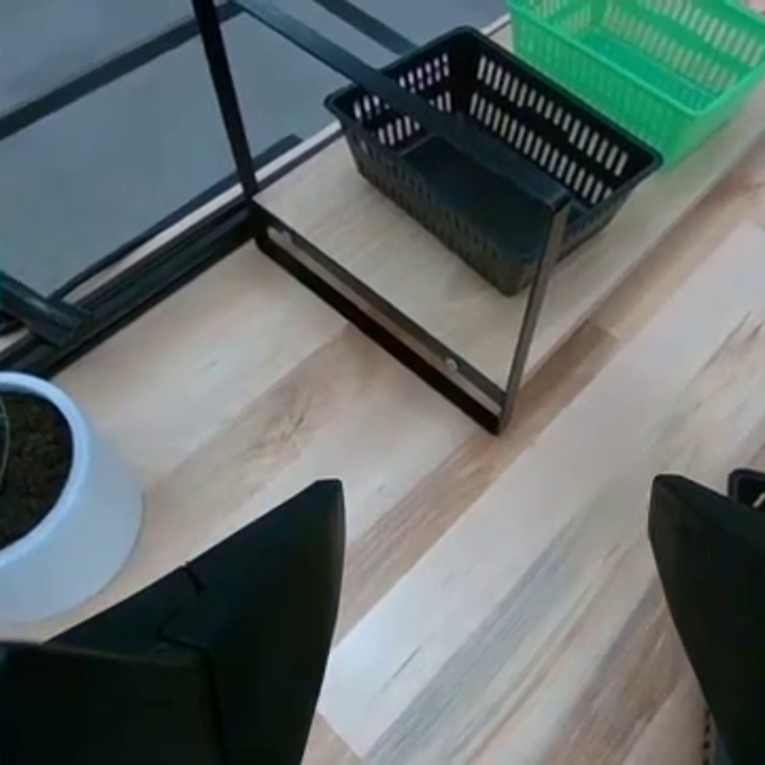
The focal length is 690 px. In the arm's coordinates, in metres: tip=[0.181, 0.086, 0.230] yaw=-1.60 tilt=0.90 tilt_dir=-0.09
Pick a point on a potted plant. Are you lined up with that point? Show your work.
Potted plant: at (5, 517)
Going straight down, the gripper lands at: (418, 706)
Error right in the image ≈ -0.178 m
Error up in the image ≈ 0.063 m
Image right, in the arm's axes = (cos(yaw), sin(yaw)) = (cos(-1.60), sin(-1.60)) = (-0.029, -1.000)
Image up, in the arm's axes = (-sin(yaw), cos(yaw)) = (1.000, -0.029)
Move = error right * image right + error up * image up = -0.178 * (-0.029, -1.000) + 0.063 * (1.000, -0.029) = (0.068, 0.176) m
Goal = tip + move = (0.181, 0.086) + (0.068, 0.176) = (0.249, 0.262) m
Length of the move = sqrt(0.068^2 + 0.176^2) = 0.189 m
Lined up (within 0.02 m)? 0.189 >= 0.02, so no
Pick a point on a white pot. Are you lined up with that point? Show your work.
White pot: at (52, 570)
Going straight down, the gripper lands at: (418, 706)
Error right in the image ≈ -0.162 m
Error up in the image ≈ 0.047 m
Image right, in the arm's axes = (cos(yaw), sin(yaw)) = (cos(-1.60), sin(-1.60)) = (-0.029, -1.000)
Image up, in the arm's axes = (-sin(yaw), cos(yaw)) = (1.000, -0.029)
Move = error right * image right + error up * image up = -0.162 * (-0.029, -1.000) + 0.047 * (1.000, -0.029) = (0.052, 0.161) m
Goal = tip + move = (0.181, 0.086) + (0.052, 0.161) = (0.233, 0.247) m
Length of the move = sqrt(0.052^2 + 0.161^2) = 0.169 m
Lined up (within 0.02 m)? 0.169 >= 0.02, so no
